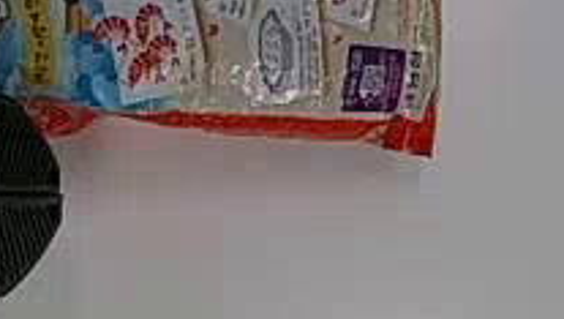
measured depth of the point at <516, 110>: 336 millimeters
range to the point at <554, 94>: 350 millimeters
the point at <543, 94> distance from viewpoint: 346 millimeters
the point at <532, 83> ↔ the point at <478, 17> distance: 52 millimeters
